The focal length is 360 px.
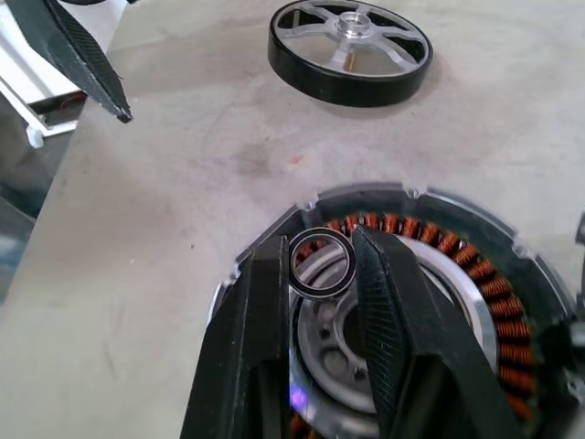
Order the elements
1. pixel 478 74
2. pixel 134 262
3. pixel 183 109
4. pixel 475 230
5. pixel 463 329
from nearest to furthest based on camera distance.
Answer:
pixel 463 329
pixel 475 230
pixel 134 262
pixel 478 74
pixel 183 109

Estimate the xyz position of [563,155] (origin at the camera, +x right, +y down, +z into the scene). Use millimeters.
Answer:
(109, -25, 142)

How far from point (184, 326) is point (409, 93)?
14.5 cm

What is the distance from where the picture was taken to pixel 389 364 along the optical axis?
0.066m

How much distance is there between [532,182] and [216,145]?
14.2 centimetres

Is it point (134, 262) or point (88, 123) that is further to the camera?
point (88, 123)

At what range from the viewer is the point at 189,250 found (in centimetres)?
15.2

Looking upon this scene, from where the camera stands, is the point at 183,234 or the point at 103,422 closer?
the point at 103,422

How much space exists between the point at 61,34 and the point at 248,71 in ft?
0.397

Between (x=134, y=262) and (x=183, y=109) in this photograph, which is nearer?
(x=134, y=262)

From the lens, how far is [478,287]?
102 millimetres

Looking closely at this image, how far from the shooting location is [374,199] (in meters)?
0.122

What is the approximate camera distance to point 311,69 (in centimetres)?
16.4

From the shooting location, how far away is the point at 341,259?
0.105 meters

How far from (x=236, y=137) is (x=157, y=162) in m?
0.043

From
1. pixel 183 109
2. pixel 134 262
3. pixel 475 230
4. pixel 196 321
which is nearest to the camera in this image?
pixel 475 230

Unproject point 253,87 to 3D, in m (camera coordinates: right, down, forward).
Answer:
(-0.020, -0.076, 0.210)

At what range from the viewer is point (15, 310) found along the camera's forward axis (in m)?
0.153

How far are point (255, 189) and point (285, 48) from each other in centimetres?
7.0

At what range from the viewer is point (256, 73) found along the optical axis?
217mm

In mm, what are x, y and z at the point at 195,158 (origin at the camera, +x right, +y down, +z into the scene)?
(-48, -31, 185)

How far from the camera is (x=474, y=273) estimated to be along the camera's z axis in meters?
0.104

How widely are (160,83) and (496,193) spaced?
20.4 cm
